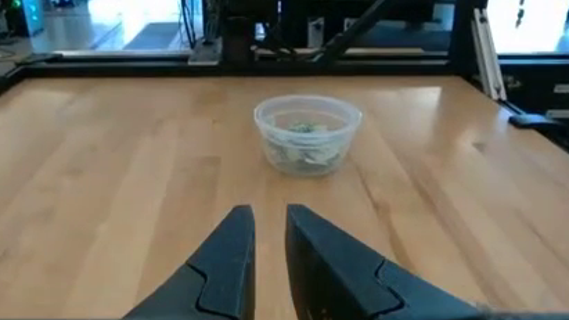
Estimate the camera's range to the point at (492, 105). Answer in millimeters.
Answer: 655 mm.
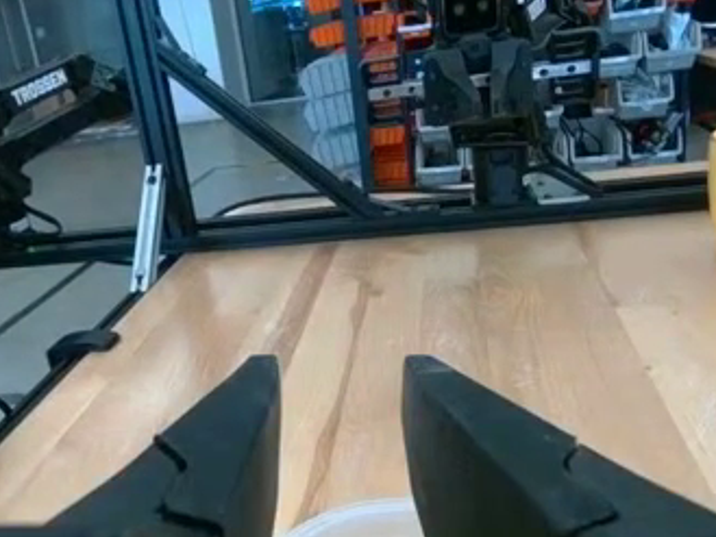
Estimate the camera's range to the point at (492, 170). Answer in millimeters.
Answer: 750 mm.
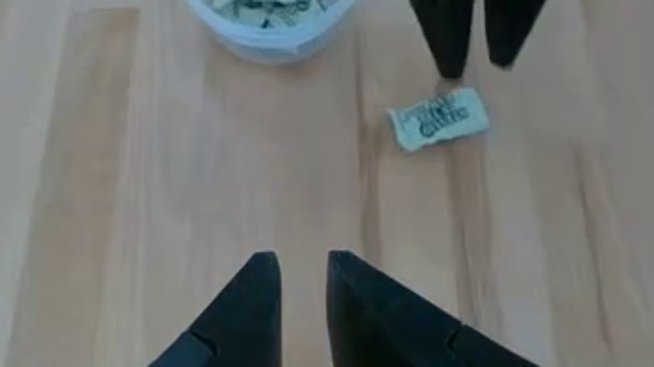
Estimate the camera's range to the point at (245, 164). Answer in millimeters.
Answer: 344 mm.
